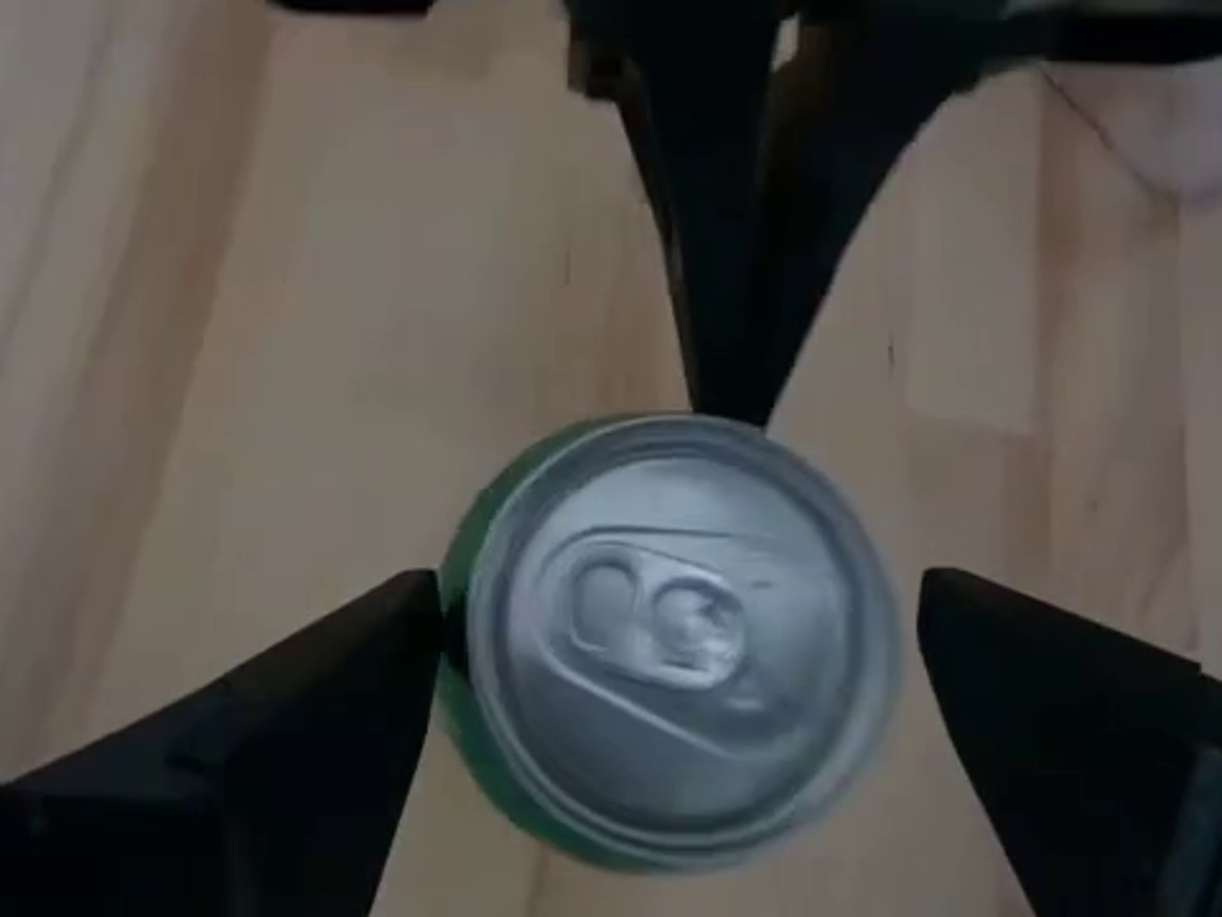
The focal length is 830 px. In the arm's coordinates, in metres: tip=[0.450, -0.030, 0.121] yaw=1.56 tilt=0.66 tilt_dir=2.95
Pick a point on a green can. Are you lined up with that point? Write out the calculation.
Green can: pixel (668, 689)
Spot straight below the gripper: (672, 610)
Offset right in the picture ≈ -0.002 m
Offset up in the picture ≈ -0.010 m
Picture right, in the arm's axes = (cos(yaw), sin(yaw)) = (cos(1.56), sin(1.56)) = (0.011, 1.000)
Picture up, in the arm's axes = (-sin(yaw), cos(yaw)) = (-1.000, 0.011)
Move = offset right · picture right + offset up · picture up = -0.002 · (0.011, 1.000) + (-0.010) · (-1.000, 0.011) = (0.010, -0.002) m
Goal = tip + move = (0.450, -0.030) + (0.010, -0.002) = (0.460, -0.032) m
Length of the move = √(0.010² + (-0.002)²) = 0.010 m
Lined up (within 0.02 m)? 0.010 < 0.02, so yes
